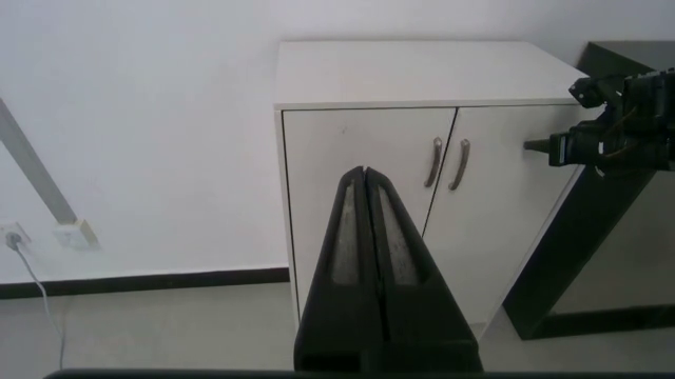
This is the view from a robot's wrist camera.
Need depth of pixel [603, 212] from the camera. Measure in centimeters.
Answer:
79.4 cm
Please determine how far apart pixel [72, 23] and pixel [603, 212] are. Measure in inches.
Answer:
46.8 in
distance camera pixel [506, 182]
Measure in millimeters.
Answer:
654 mm
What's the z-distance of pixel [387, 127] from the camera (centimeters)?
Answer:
53.5 cm
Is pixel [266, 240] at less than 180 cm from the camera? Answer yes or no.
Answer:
yes
